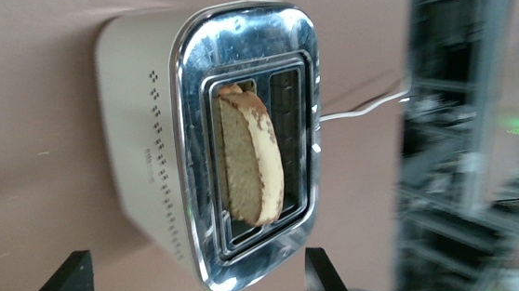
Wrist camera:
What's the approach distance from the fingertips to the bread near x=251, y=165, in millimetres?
~92 mm.
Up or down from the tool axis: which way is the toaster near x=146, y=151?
Up.
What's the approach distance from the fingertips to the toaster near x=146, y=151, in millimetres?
~146 mm.
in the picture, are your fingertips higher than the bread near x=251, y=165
No.
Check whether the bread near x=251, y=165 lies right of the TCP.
Yes.
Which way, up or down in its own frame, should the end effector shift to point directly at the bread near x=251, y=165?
Up.
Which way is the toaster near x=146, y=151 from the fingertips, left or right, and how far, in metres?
Left 0.053 m.
